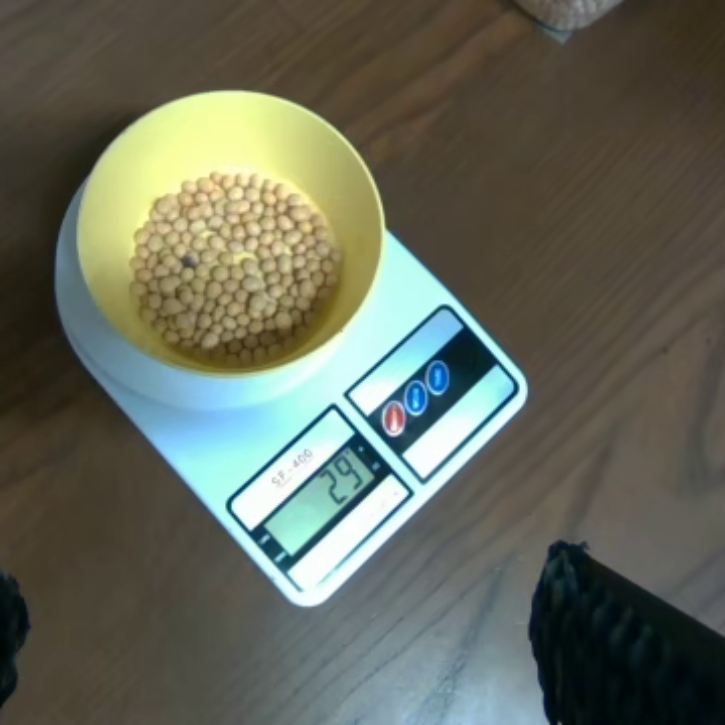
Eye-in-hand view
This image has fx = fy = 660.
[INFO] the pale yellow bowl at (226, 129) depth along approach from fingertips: 22.5 cm.
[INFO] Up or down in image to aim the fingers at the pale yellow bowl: Up.
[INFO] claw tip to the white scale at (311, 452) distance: 20.2 cm.
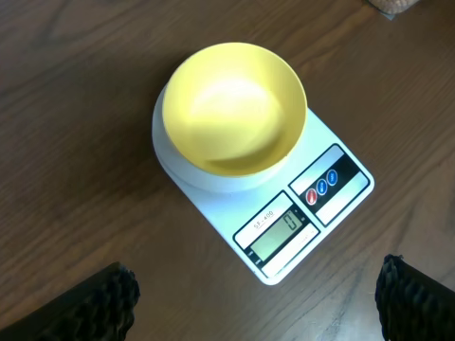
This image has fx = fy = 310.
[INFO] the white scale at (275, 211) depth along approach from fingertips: 17.9 cm.
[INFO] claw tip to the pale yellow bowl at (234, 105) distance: 22.5 cm.
